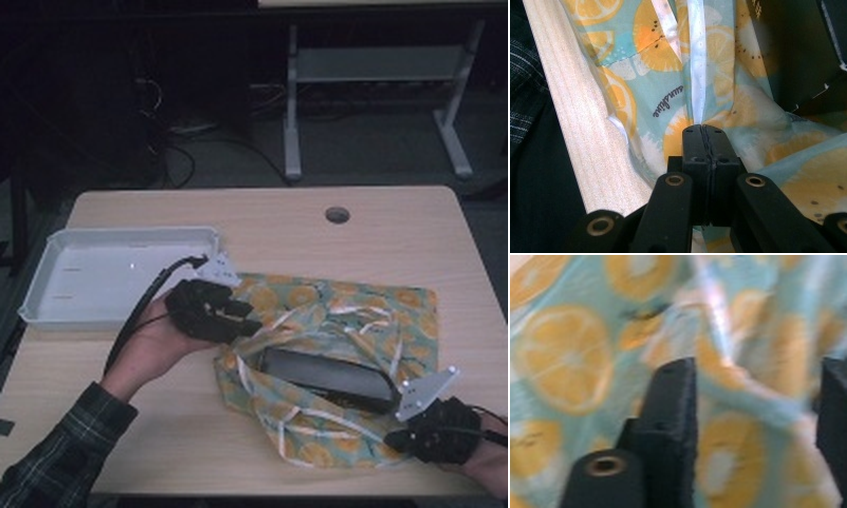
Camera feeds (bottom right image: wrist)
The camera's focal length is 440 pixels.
Q: Which sits closer to the camera, the printed fabric seen at 564,345 or the spot at 664,413, in this frame? Answer in a sentence.
A: Between the spot at 664,413 and the printed fabric seen at 564,345, the nearer to the camera turns out to be the spot at 664,413.
Q: Distance from camera: which is greater, the spot at 686,294 or the spot at 519,437? Answer in a sentence.
A: Measured from the camera, the farther of the spot at 686,294 and the spot at 519,437 is the spot at 686,294.
Q: If I drew a straight line from the printed fabric seen at 564,345 to the spot at 519,437, how long would it be? Roughly is fine. Answer in a sentence.
A: Going straight from the printed fabric seen at 564,345 to the spot at 519,437 covers 44 millimetres.
Q: What is the true 3D distance from the spot at 664,413 to the spot at 523,409? Roughly is fine. Answer in a sentence.
A: Between the spot at 664,413 and the spot at 523,409, the distance is 125 millimetres.
Q: What's the depth of the spot at 843,321 in this frame? Roughly is fine. Answer in a sentence.
A: The photo places the spot at 843,321 at a depth of 223 millimetres.
Q: Find the depth of the spot at 780,349. Roughly is fine. Answer in a sentence.
A: Seen from the camera, the spot at 780,349 lies at a depth of 213 millimetres.
Q: camera to the spot at 757,358 distance pls
Roughly is fine. Answer in a sentence.
A: From the look of it, the spot at 757,358 is 215 millimetres from the camera.
Q: what is distance of the spot at 523,409 to the camera
Roughly is fine. Answer in a sentence.
A: The spot at 523,409 is at a depth of 193 millimetres.
